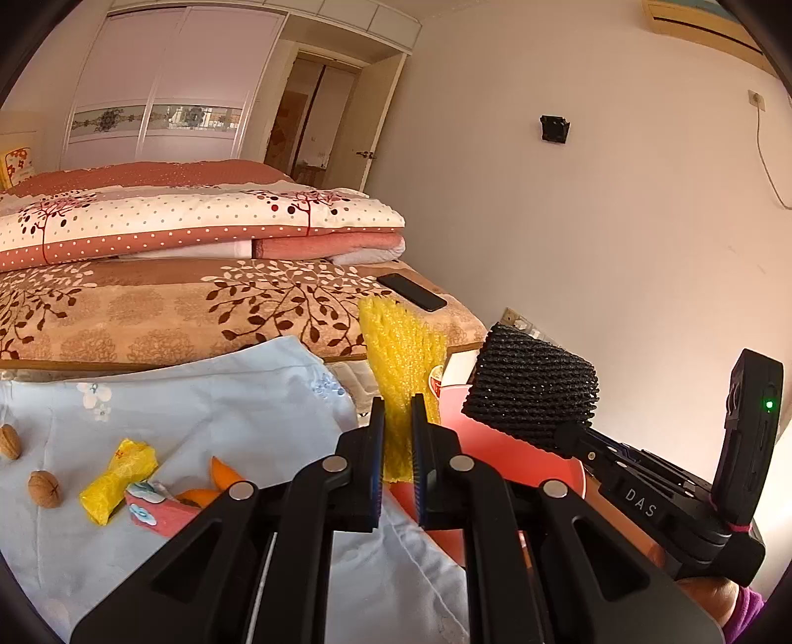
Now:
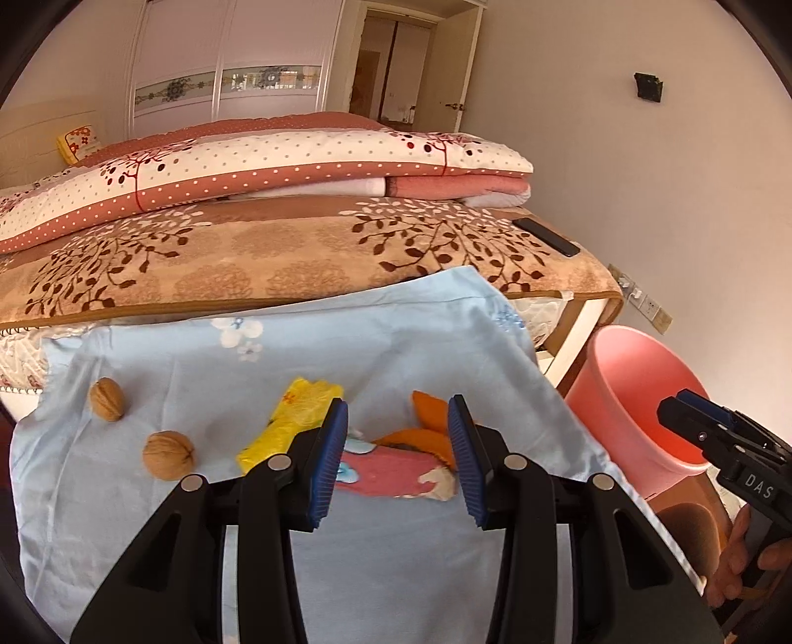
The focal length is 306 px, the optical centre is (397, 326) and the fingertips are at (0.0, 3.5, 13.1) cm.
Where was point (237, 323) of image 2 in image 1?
[94, 388]
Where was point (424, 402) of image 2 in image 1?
[217, 466]
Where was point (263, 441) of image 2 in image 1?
[95, 485]
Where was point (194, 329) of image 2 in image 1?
[65, 390]
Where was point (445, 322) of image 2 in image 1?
[263, 391]
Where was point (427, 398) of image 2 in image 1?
[218, 463]
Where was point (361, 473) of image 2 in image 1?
[157, 518]
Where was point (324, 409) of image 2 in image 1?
[138, 466]
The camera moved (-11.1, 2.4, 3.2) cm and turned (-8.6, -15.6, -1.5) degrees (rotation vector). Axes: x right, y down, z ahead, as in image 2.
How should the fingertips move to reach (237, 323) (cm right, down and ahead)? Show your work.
In image 1: (94, 388)
Lens distortion: too large to triangulate
Depth by eye ≈ 24.4 cm
Right of the camera ≈ -14.1 cm
Down from the camera ≈ -0.3 cm
Offset = (right, down, depth) − fingertips = (-14.1, -0.3, 24.4) − (0.0, 3.5, 13.1) = (-14.1, -3.8, 11.3) cm
Between the fingers? no
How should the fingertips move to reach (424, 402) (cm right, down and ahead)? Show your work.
In image 1: (217, 466)
Lens distortion: too large to triangulate
Depth by eye ≈ 21.6 cm
Right of the camera = (x − centre x) × depth / focal length = (424 − 397) × 21.6 / 306 = 1.9 cm
Down from the camera = (y − centre y) × depth / focal length = (402 − 326) × 21.6 / 306 = 5.4 cm
Offset = (right, down, depth) − fingertips = (1.9, 5.4, 21.6) − (0.0, 3.5, 13.1) = (1.9, 1.9, 8.5) cm
Between the fingers? no
